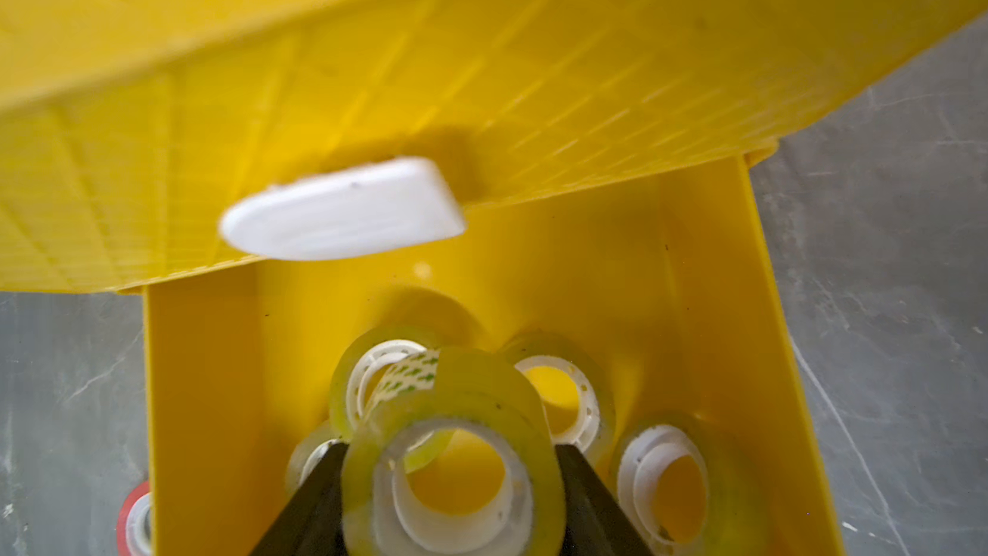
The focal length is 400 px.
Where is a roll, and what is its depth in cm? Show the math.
Location: (416, 548)
Opposite edges: (343, 467), (559, 469)
Size in the image = √((559 - 343)² + (469 - 467)²) = 216 px
Actual size ≈ 4.1 cm
Distance = focal length × actual size / size in the image = 400 × 4.1 / 216 = 7.6 cm
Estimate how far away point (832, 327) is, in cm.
21.4
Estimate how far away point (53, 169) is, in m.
0.05
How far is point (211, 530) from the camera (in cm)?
14.1
